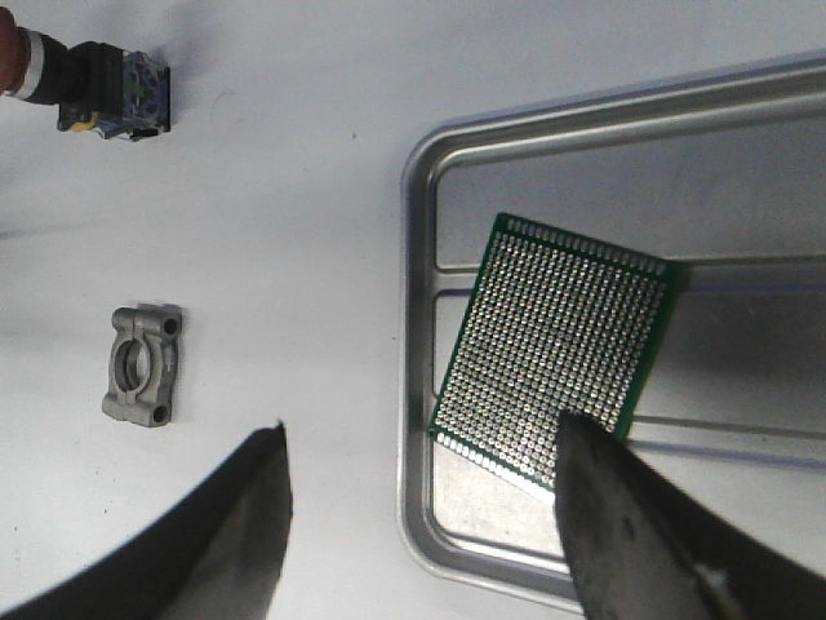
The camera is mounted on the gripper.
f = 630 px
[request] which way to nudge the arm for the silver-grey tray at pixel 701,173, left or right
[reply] right
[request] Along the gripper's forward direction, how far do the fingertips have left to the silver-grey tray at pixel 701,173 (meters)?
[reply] 0.081
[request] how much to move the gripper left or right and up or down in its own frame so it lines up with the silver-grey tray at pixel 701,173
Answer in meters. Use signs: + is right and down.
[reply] 0.077, -0.040
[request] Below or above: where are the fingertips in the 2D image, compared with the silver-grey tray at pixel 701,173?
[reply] below
